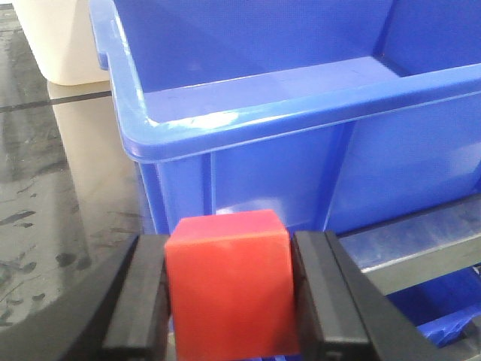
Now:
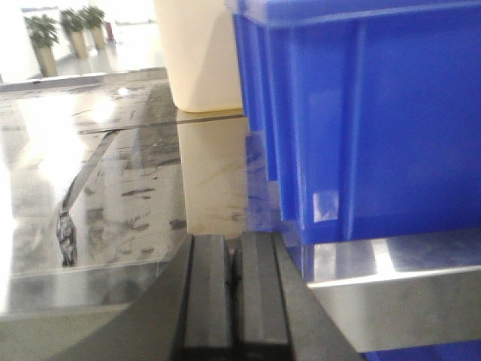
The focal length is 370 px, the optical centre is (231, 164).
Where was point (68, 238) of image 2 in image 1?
out of view
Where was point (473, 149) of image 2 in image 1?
[304, 203]
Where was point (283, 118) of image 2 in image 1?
[155, 191]
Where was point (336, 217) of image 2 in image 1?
hidden
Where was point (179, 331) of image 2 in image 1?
on the gripper
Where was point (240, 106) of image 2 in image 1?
hidden
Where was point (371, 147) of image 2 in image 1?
hidden
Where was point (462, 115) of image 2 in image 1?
[295, 185]
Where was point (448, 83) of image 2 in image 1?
[284, 169]
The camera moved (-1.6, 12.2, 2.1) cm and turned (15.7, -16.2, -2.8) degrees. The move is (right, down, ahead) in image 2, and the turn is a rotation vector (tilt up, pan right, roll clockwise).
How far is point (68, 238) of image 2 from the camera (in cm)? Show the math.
Match in image 1: out of view, so can't triangulate
Depth by eye ≈ 30.2 cm
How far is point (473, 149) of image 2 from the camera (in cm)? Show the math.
Match in image 1: (304, 203)
Lens distortion: small
With the camera's turn undone = (304, 203) rotated by (-15.7, 16.2, 2.8) degrees = (429, 330)
Disparity in y = 330 - 149 = 181 px
Pixels from centre = 330 - 164 = 166 px
Depth = (focal length × move down - pixels from centre × move ahead) / disparity = (370 × 12.2 - 166 × 2.1) / 181 = (4514 - 348.6) / 181 = 4165.4 / 181 = 23.0 cm
